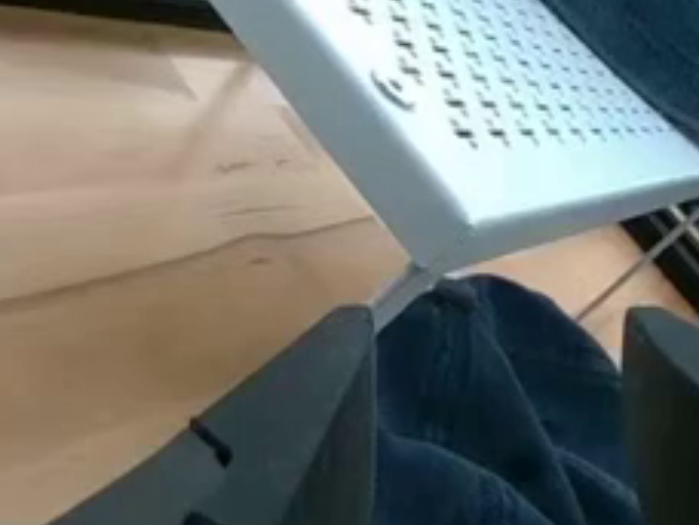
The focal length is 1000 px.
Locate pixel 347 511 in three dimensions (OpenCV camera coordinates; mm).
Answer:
(0, 21, 87)

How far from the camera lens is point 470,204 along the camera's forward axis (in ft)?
0.52

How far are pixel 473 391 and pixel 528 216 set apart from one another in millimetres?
177

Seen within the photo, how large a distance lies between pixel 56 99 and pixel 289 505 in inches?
13.02

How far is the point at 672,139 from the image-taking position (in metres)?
0.29

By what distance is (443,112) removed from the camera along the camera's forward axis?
0.18 metres

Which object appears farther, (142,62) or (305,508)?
(142,62)

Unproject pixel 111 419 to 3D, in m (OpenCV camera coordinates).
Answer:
(-0.067, 0.044, 0.293)

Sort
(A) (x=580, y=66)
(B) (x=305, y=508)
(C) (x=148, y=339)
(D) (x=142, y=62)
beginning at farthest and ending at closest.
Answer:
(D) (x=142, y=62) → (C) (x=148, y=339) → (A) (x=580, y=66) → (B) (x=305, y=508)

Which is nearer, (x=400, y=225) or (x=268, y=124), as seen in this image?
(x=400, y=225)

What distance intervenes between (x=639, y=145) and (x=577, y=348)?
16.1cm

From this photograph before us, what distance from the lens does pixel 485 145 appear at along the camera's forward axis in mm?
180

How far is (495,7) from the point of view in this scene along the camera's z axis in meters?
0.26

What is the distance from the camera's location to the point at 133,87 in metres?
0.41

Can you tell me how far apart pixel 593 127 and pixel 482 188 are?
88 mm

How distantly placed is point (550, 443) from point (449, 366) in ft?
0.14

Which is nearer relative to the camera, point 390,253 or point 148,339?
point 148,339

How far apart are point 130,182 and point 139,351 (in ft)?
0.26

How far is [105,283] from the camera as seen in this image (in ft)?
1.07

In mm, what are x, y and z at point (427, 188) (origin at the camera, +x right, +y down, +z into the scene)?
(12, -12, 155)

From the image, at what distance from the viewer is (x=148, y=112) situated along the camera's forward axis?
1.320 feet

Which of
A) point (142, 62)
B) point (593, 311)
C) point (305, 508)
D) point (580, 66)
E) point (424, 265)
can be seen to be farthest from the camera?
point (593, 311)

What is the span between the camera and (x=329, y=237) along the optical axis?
1.398 ft
